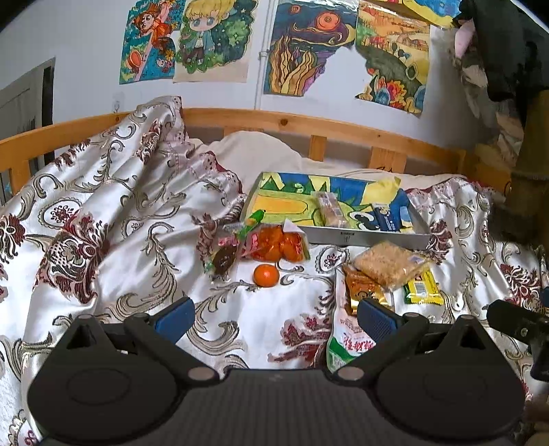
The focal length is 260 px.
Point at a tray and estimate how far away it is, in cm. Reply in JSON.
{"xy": [363, 237], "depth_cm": 42.1}
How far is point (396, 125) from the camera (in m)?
0.707
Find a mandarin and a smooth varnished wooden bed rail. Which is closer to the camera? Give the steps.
Mandarin: at (266, 274), depth ≈ 32.8 cm
Smooth varnished wooden bed rail: at (308, 126), depth ≈ 68.3 cm
Comparison: 32.8 < 68.3
Closer to the camera: mandarin
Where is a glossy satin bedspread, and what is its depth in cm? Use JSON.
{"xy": [113, 220], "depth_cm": 31.5}
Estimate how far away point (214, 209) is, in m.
0.481
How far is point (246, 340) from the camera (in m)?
0.238
